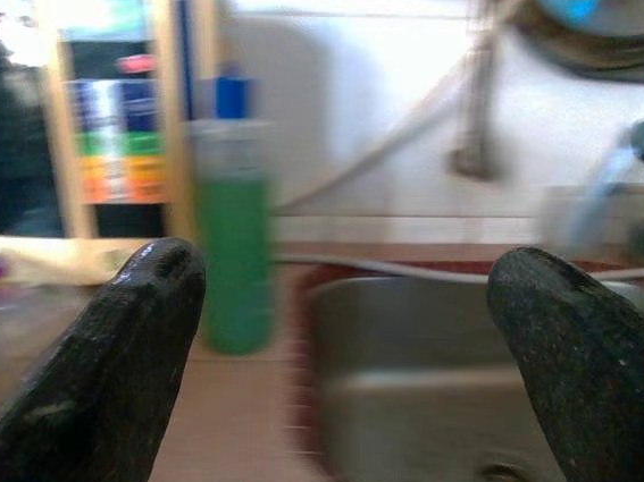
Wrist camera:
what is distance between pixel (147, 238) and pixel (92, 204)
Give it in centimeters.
about 5.0 centimeters
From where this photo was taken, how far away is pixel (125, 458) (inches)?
about 2.6 inches
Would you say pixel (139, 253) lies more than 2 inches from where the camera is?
yes
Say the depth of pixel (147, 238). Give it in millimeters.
about 379 millimeters
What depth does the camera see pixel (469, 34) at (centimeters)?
about 50.7 centimeters
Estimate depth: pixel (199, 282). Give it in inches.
about 3.7 inches
